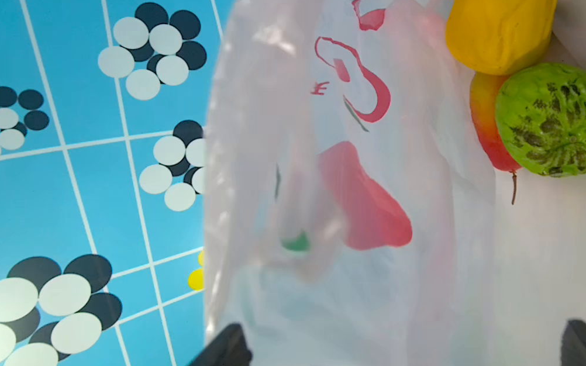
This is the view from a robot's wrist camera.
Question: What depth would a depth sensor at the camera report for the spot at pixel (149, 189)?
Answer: It's 0.559 m away.

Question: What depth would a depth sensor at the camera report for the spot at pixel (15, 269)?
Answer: It's 0.543 m away.

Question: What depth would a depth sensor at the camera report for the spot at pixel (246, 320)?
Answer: It's 0.212 m away.

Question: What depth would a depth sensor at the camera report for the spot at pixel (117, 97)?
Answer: It's 0.524 m away.

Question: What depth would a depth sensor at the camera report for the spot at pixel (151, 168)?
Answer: It's 0.554 m away.

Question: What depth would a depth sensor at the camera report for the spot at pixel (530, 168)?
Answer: It's 0.220 m away.

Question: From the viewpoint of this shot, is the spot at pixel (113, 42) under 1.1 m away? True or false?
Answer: true

